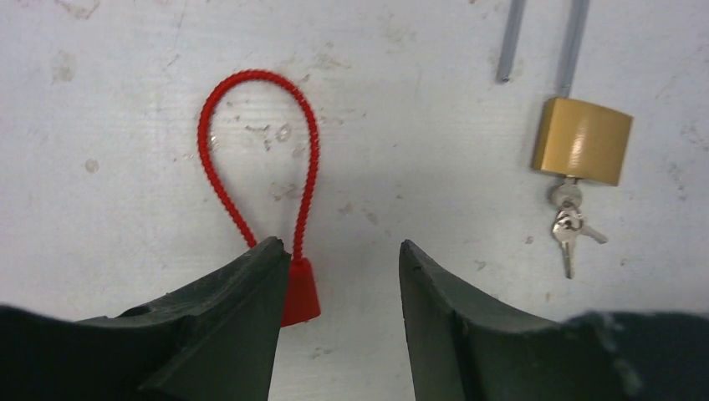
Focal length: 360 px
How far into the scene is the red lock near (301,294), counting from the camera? I'd say 19.6 centimetres.
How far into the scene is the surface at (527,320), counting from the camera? I'd say 7.0 centimetres.
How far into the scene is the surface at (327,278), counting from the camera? I'd say 21.5 centimetres.
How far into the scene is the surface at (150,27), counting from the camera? I'd say 18.3 centimetres.
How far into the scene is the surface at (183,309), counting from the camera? I'd say 7.6 centimetres.
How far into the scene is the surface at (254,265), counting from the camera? I'd say 10.9 centimetres.
